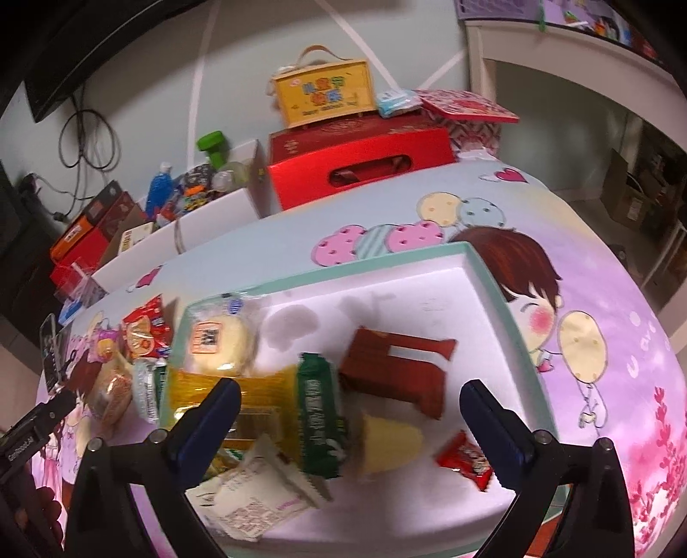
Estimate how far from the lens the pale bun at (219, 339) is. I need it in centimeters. 19.4 cm
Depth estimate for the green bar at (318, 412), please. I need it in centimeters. 14.2 cm
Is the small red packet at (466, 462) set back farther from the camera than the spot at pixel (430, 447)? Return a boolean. False
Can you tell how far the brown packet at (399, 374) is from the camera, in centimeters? 16.5 cm
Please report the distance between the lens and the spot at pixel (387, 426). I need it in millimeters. 143 mm
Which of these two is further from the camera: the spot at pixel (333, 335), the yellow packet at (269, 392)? The spot at pixel (333, 335)
